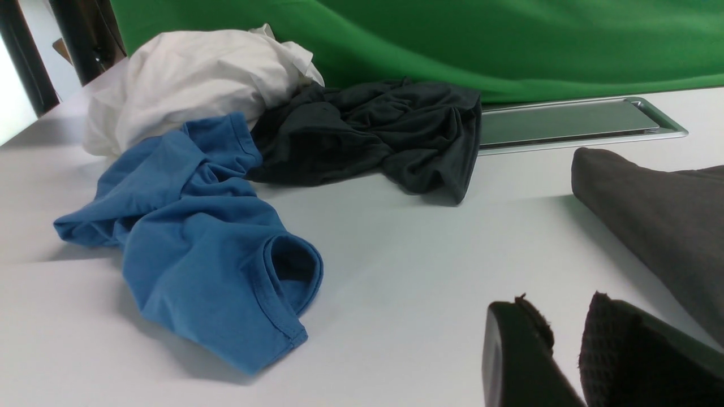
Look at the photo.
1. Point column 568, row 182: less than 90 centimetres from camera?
Yes.
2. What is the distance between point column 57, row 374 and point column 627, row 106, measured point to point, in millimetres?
It comes to 628 millimetres.
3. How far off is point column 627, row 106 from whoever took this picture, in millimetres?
612 millimetres.
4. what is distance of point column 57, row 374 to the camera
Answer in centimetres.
Close to 34 centimetres.
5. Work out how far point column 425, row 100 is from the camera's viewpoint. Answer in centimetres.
Roughly 55 centimetres from the viewpoint.
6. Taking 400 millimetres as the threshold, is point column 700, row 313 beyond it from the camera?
No.
